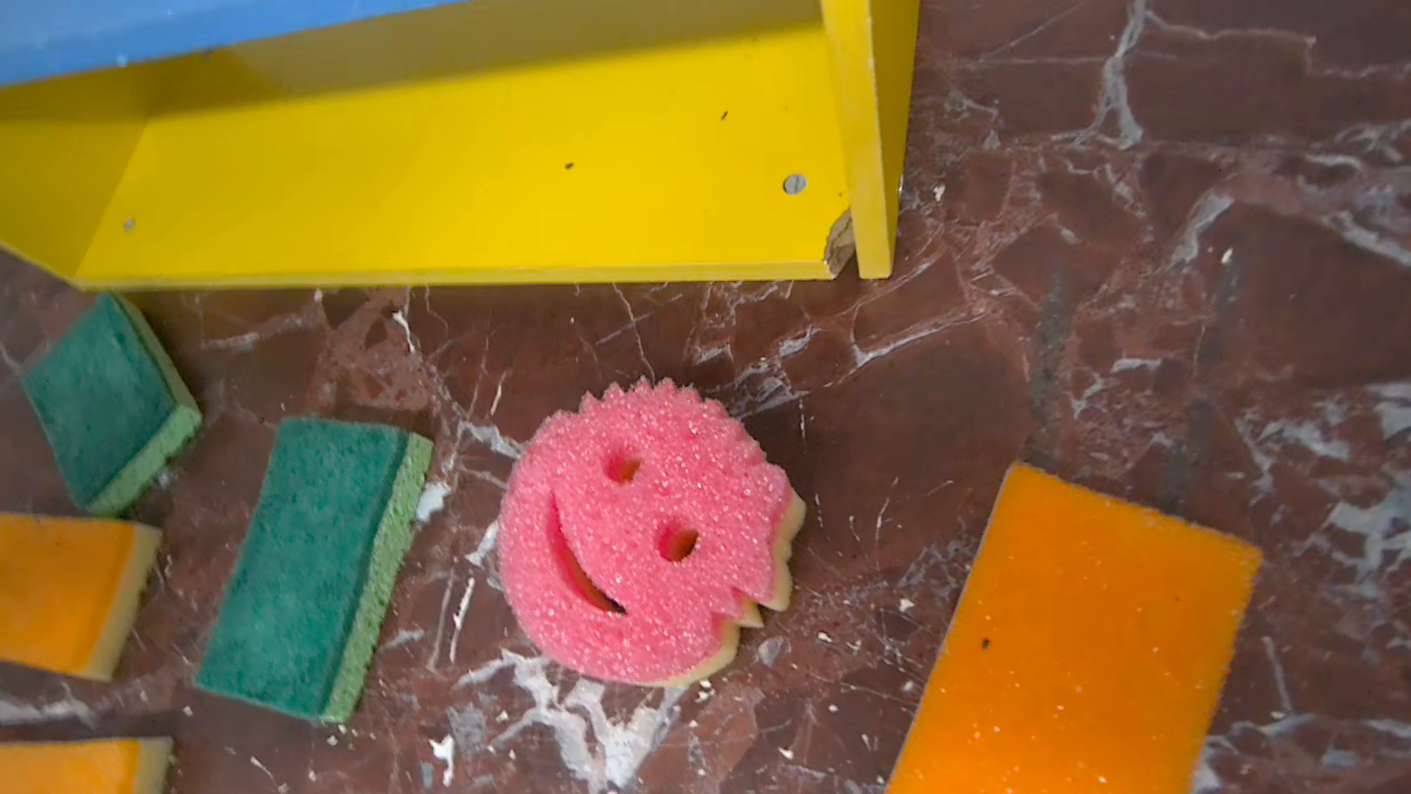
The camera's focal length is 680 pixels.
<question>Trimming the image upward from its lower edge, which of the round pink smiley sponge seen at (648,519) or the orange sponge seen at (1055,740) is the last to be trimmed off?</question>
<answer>The round pink smiley sponge</answer>
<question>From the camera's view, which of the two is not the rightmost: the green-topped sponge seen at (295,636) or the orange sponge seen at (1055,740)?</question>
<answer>The green-topped sponge</answer>
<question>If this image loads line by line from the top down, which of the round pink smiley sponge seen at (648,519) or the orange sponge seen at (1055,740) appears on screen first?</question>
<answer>The round pink smiley sponge</answer>
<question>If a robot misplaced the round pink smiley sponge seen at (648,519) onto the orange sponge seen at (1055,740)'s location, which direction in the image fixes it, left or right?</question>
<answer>Left</answer>
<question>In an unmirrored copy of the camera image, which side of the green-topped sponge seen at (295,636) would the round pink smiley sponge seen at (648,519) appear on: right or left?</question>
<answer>Right</answer>
